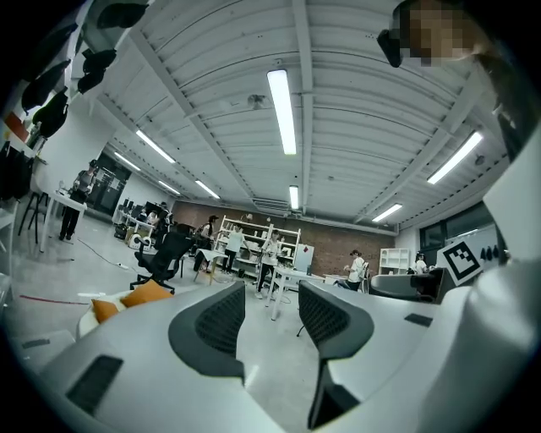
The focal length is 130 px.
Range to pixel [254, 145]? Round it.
Roughly 235 cm from the viewpoint.
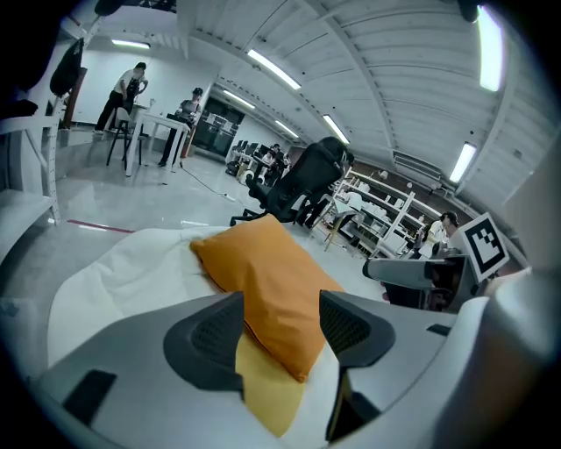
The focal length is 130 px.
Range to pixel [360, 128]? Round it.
Roughly 276 cm from the viewpoint.
